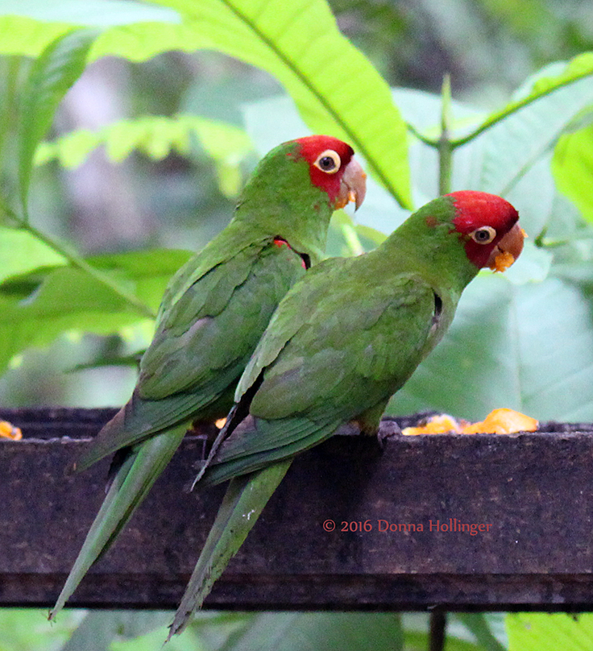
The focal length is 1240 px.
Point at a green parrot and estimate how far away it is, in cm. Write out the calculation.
Location: (218, 321)
Endpoints: (53, 615), (331, 139)
Size in the image = √((331 - 53)² + (615 - 139)²) = 551 px
Real size ≈ 31.0 cm
Depth = focal length × real size / size in the image = 1240 × 31.0 / 551 = 69.8 cm
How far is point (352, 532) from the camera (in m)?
0.64
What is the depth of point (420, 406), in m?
0.88
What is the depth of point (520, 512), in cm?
63.7
